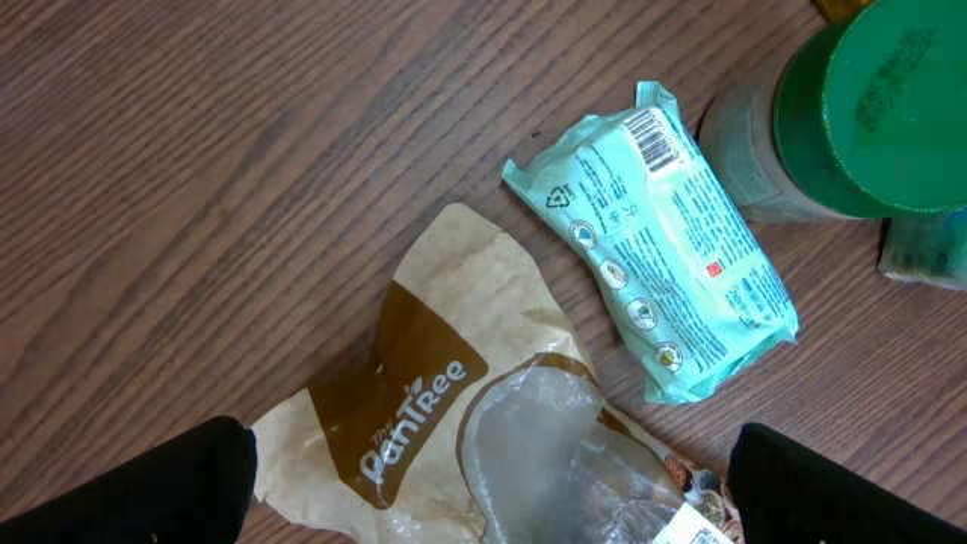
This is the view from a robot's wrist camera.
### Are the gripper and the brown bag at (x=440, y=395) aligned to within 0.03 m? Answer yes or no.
no

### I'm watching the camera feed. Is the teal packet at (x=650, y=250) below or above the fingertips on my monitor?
In the camera image, the teal packet at (x=650, y=250) is above the fingertips.

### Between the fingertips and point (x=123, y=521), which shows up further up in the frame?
The fingertips are further up in the frame.

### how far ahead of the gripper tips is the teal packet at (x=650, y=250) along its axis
11.1 cm or so.

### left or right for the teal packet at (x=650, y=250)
Should be right.

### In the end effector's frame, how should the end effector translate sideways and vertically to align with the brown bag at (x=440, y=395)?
Shift 1.7 cm left and 5.6 cm down.

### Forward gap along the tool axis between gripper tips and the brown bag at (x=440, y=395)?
Something like 8.2 cm.

